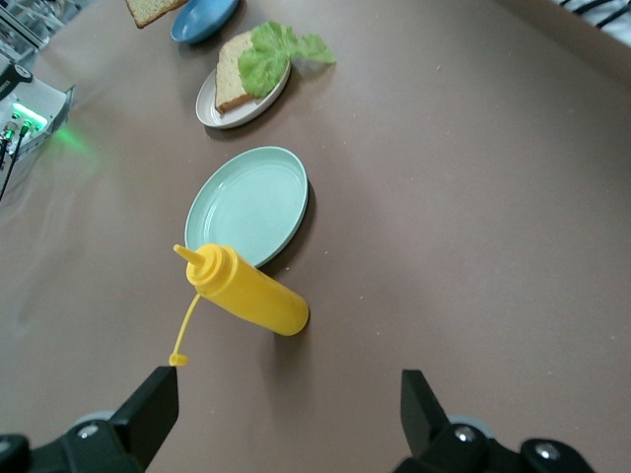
<question>Are the gripper and the mint-green plate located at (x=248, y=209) aligned to within 4 centimetres? (Y/N)</question>
<answer>N</answer>
<question>How far ahead, along the approach direction, is the yellow squeeze bottle from the gripper fingers? I need it in cm.</question>
<answer>15.3 centimetres</answer>
<question>What advance is still needed to bring the fingertips level with the mint-green plate? I need it in cm.</question>
<answer>38.4 centimetres</answer>
<question>How far up or down in the gripper frame must the TCP shift to be aligned with the yellow squeeze bottle? I need it in cm.</question>
<answer>Up by 0.7 centimetres</answer>
<question>Tell me the sideways distance I'd have to cover to line up with the yellow squeeze bottle. I need it in cm.</question>
<answer>Left by 6.5 centimetres</answer>
